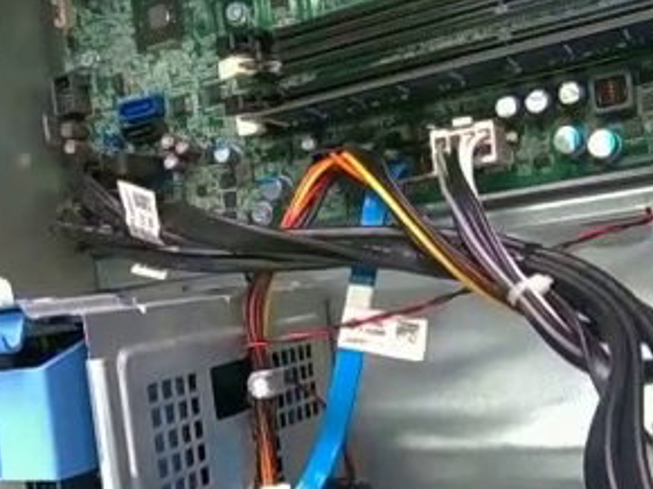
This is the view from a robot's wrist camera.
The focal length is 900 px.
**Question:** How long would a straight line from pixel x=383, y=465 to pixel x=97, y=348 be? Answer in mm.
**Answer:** As the crow flies, pixel x=383, y=465 to pixel x=97, y=348 is 156 millimeters.

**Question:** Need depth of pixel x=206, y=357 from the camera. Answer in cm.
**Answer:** From the lens, pixel x=206, y=357 is about 24.6 centimeters away.

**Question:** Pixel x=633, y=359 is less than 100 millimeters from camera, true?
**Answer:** no

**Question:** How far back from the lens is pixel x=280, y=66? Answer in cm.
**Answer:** Pixel x=280, y=66 lies at roughly 31.6 centimeters from the camera.

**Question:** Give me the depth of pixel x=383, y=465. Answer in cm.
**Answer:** The camera is separated from pixel x=383, y=465 by 32.9 centimeters.

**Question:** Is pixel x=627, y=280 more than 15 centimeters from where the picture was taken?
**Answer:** yes

